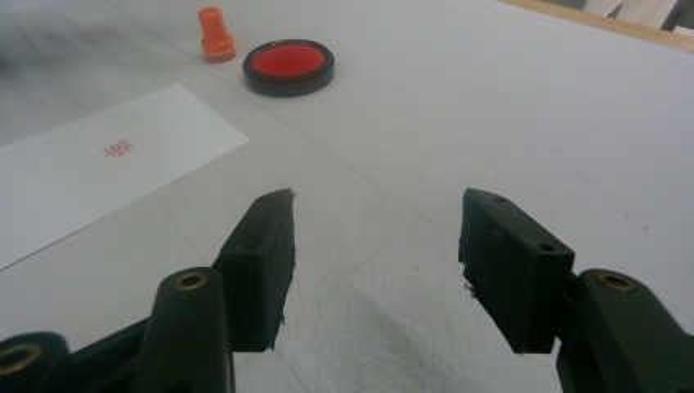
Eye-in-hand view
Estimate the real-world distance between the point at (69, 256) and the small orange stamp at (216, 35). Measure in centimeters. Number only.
19.9

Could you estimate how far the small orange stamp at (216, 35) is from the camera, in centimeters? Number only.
28.4

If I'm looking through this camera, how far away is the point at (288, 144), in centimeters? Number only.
21.7

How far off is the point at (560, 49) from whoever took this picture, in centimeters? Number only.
29.8

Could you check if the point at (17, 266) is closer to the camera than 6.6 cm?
No

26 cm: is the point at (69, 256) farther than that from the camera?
No

